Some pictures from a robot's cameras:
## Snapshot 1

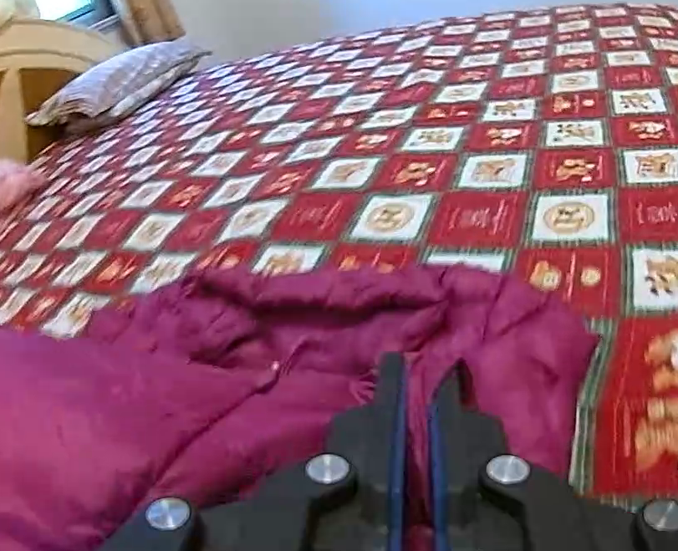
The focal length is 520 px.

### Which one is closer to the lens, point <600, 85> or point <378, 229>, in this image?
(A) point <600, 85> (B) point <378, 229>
(B)

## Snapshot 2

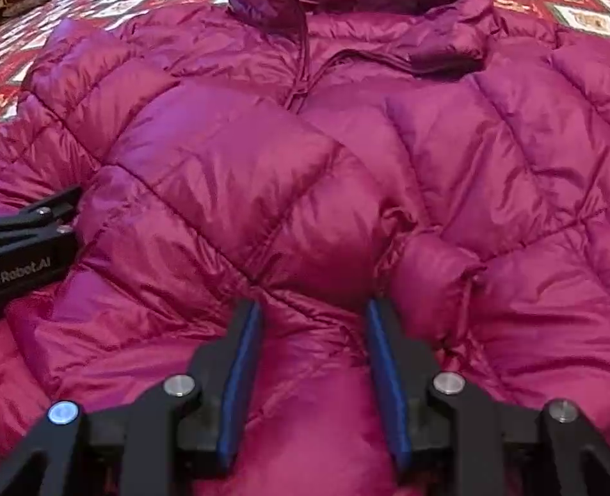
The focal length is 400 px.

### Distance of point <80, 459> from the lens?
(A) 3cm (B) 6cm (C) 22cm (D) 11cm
(B)

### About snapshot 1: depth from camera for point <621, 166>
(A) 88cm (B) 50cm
(B)

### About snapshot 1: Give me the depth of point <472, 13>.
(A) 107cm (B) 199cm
(B)

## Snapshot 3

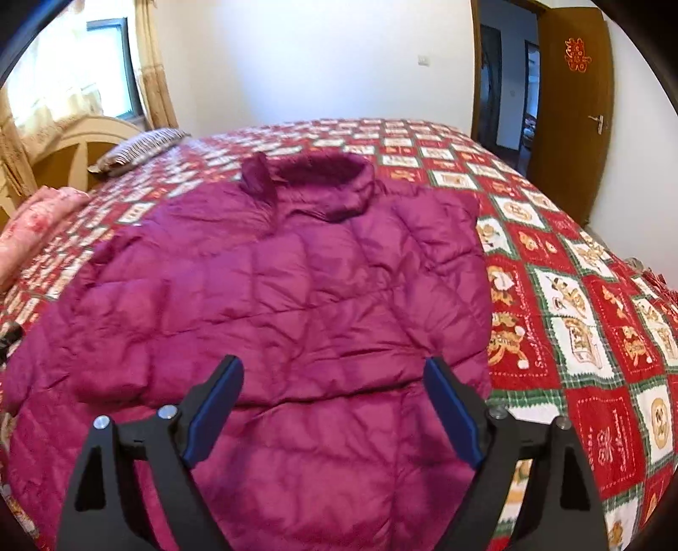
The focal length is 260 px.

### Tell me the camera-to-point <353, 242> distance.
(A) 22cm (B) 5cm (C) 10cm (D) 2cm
(A)

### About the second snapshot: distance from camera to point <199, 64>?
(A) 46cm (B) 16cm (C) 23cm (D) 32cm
(C)

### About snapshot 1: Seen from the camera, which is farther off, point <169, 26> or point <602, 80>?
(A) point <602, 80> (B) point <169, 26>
(B)

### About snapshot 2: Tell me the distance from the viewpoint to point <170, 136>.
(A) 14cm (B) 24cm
(A)

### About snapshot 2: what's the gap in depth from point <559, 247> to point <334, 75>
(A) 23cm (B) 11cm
(B)

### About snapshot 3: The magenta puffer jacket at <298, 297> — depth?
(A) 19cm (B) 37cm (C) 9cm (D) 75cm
(A)

